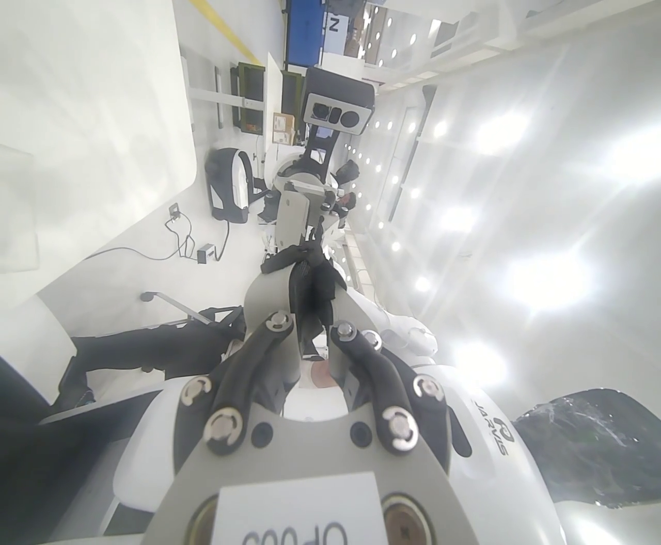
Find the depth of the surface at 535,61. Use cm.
372.6 cm
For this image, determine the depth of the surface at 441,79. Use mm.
5189 mm
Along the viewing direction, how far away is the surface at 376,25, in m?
5.213 m
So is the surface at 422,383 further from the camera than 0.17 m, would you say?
Nope
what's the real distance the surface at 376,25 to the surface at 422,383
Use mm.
7697 mm
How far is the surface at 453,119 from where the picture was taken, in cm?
491.2 cm
